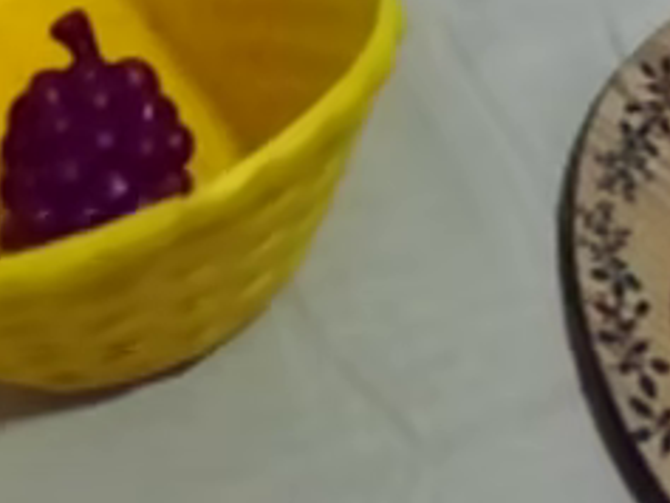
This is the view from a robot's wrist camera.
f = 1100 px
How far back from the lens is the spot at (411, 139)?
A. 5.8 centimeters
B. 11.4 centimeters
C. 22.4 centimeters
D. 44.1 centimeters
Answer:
D
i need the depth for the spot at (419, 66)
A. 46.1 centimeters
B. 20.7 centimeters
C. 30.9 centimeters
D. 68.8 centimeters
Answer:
A
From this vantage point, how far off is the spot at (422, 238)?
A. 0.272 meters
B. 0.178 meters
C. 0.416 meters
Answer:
C
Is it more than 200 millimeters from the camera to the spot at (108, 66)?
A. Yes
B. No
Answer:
A
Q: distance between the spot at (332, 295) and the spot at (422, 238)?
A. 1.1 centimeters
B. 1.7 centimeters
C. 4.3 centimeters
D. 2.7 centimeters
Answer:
C
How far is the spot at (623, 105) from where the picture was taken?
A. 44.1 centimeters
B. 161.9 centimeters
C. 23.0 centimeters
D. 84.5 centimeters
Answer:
A
